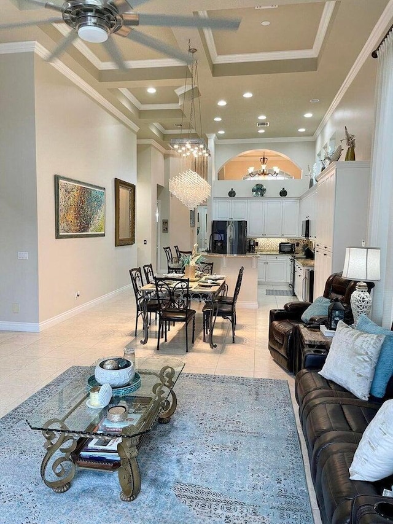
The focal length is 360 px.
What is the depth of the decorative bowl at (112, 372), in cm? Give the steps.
Edges: (94, 373), (135, 373)
Actual size ≈ 27.3 cm
Size in pixels = 135 − 94 = 41 px
Depth = focal length × actual size ÷ size in pixels = 360 × 27.3 ÷ 41 = 239.7 cm
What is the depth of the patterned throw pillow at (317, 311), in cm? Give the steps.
Edges: (328, 298), (306, 323)
Actual size ≈ 36.2 cm
Size in pixels = √((328 − 306)² + (323 − 298)²) = 33 px
Depth = focal length × actual size ÷ size in pixels = 360 × 36.2 ÷ 33 = 394.9 cm
